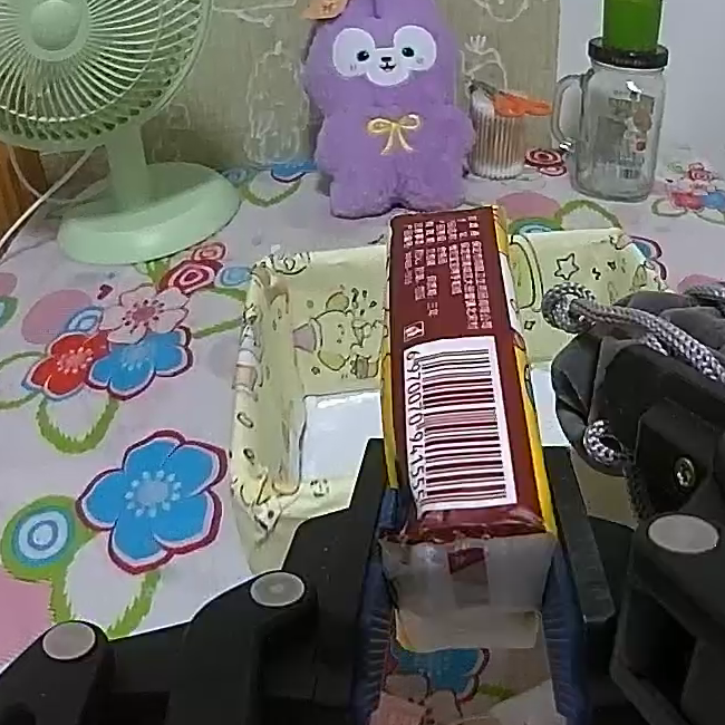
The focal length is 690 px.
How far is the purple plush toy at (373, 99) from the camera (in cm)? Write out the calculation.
True size ≈ 12.1 cm
Edges: (318, 108), (456, 87)
Size in pixels = √((456 - 318)² + (108 - 87)²) = 140 px
Distance = focal length × true size / size in pixels = 690 × 12.1 / 140 = 59.6 cm
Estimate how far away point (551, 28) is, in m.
0.67
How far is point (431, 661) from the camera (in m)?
0.25
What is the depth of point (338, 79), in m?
0.56
